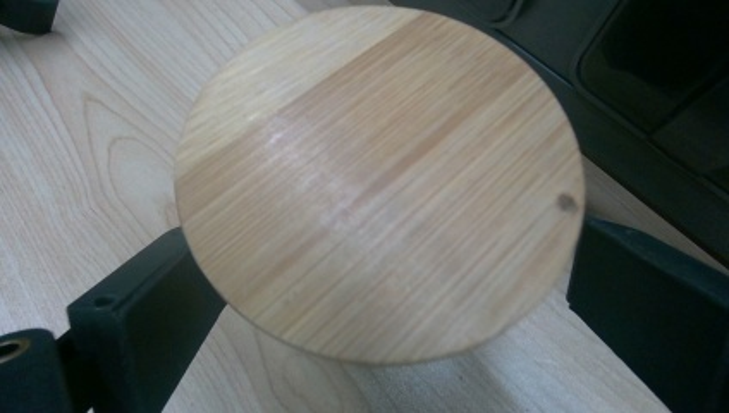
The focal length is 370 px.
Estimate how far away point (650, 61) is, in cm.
10.5
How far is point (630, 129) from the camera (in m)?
0.124
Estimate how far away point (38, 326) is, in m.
0.130
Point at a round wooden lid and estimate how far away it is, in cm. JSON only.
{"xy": [379, 181], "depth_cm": 6.0}
